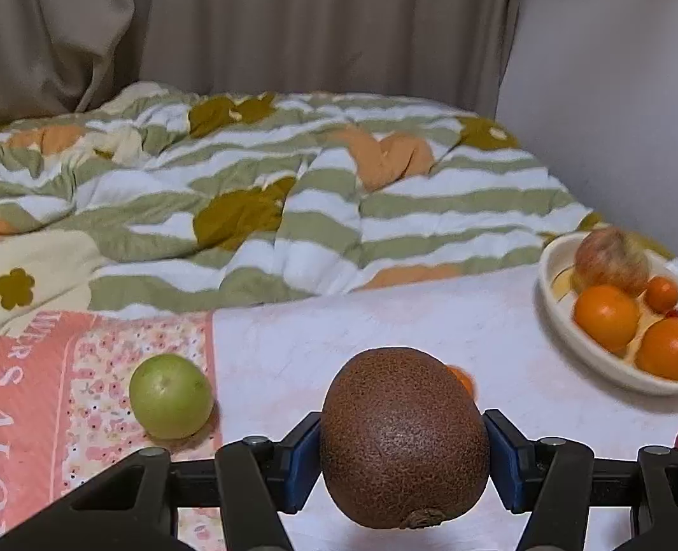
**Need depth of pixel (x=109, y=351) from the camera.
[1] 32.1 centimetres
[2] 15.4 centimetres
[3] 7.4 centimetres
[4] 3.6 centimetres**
[1]

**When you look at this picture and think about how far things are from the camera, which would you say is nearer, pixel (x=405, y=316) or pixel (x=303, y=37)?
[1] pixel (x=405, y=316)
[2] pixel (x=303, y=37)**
[1]

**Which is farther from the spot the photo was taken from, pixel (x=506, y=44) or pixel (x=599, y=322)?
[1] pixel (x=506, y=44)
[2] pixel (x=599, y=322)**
[1]

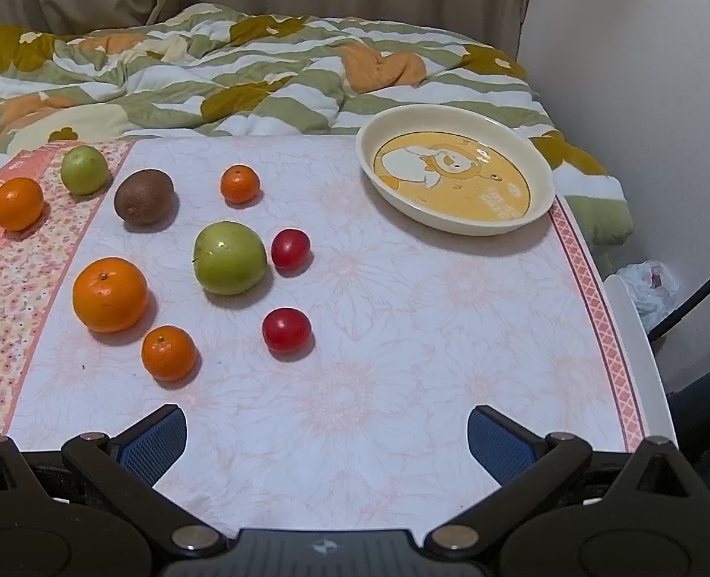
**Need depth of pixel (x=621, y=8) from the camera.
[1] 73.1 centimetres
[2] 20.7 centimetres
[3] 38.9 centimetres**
[1]

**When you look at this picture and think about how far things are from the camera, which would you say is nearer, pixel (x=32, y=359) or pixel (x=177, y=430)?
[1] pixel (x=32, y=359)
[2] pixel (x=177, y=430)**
[2]

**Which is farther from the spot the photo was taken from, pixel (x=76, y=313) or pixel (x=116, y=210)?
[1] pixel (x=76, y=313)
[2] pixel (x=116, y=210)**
[2]

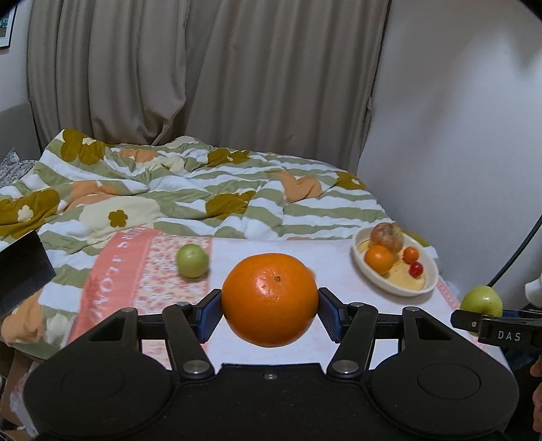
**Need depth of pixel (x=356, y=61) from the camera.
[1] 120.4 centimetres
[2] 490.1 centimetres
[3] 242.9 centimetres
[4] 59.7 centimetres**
[1]

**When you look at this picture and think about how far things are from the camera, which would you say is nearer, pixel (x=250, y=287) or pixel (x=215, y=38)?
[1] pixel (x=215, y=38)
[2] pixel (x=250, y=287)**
[2]

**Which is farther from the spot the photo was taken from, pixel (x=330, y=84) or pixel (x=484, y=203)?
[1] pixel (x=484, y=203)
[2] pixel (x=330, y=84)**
[2]

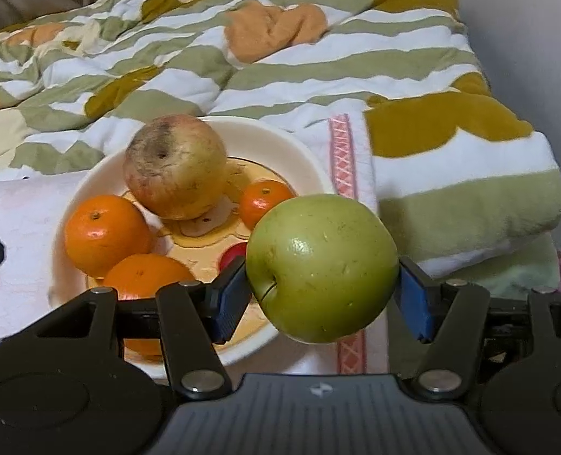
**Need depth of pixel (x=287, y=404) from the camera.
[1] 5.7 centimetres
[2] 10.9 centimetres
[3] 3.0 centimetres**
[1]

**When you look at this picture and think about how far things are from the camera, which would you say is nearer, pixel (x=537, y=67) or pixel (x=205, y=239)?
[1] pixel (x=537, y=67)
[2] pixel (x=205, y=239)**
[2]

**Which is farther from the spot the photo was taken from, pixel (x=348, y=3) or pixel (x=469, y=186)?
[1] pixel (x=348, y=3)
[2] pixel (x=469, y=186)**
[1]

